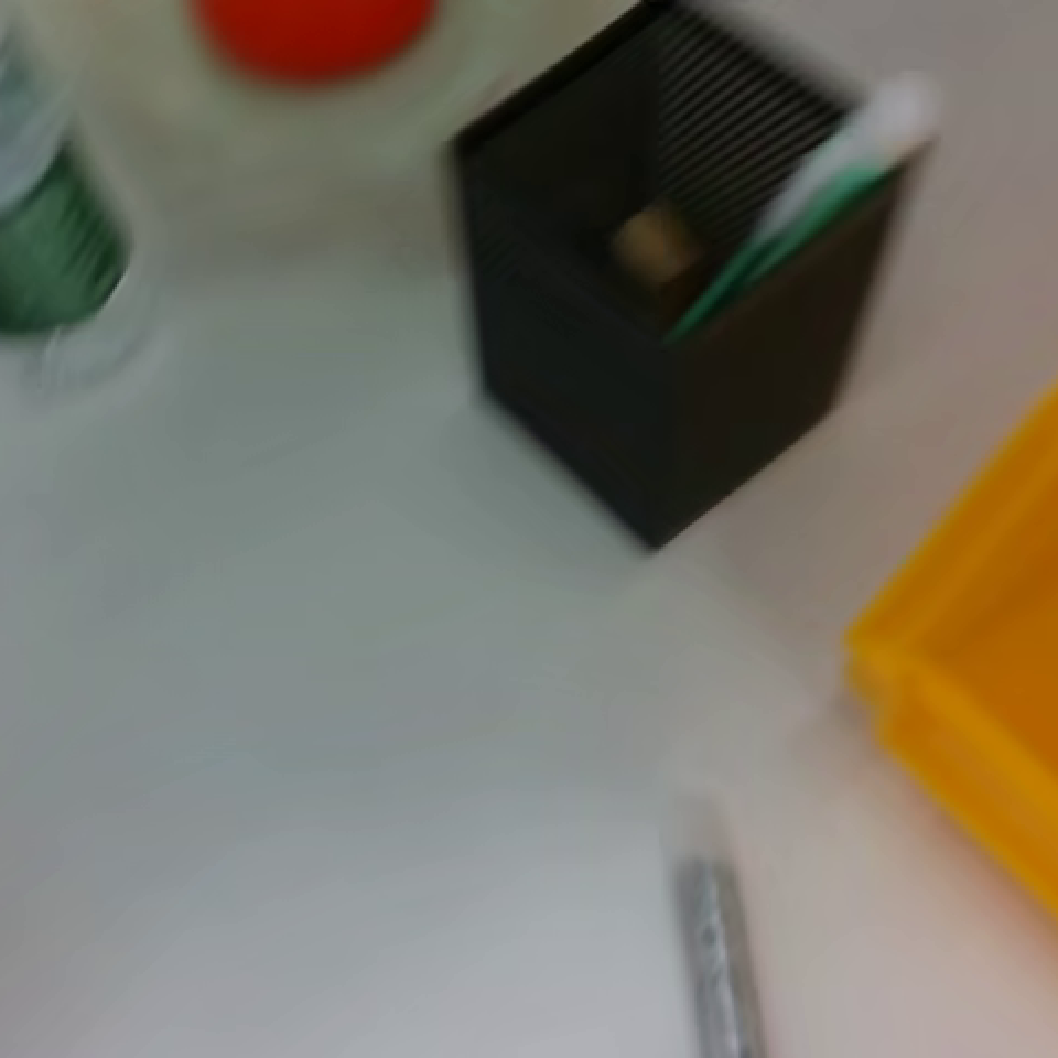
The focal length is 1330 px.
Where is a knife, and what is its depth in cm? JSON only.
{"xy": [719, 970], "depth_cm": 30.8}
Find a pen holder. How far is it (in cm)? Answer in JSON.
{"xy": [675, 285], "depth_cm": 36.1}
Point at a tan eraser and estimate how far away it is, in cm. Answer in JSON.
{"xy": [653, 245], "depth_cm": 36.4}
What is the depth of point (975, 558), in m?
0.27
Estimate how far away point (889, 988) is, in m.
0.31
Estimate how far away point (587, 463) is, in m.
0.35
